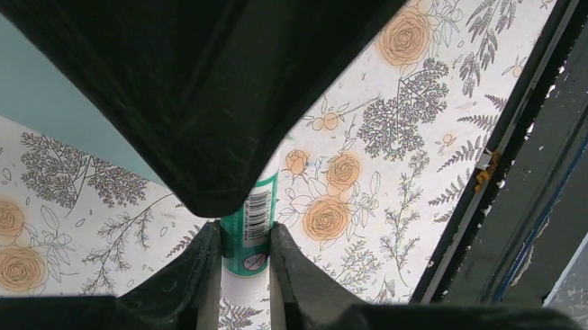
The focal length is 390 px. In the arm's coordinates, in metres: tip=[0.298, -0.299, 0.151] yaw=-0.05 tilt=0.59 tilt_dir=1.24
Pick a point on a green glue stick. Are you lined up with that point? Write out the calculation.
Green glue stick: at (245, 227)
Going straight down, the gripper lands at: (245, 232)
Gap right in the picture ≈ -0.004 m
Gap up in the picture ≈ 0.011 m
Picture right, in the arm's axes = (cos(yaw), sin(yaw)) = (cos(-0.05), sin(-0.05)) = (0.999, -0.050)
Picture up, in the arm's axes = (-sin(yaw), cos(yaw)) = (0.050, 0.999)
Move = gap right * picture right + gap up * picture up = -0.004 * (0.999, -0.050) + 0.011 * (0.050, 0.999) = (-0.003, 0.011) m
New position = tip + move = (0.298, -0.299) + (-0.003, 0.011) = (0.295, -0.288) m
Distance to move = sqrt((-0.003)^2 + 0.011^2) = 0.011 m
Lined up (within 0.02 m)? 0.011 < 0.02, so yes
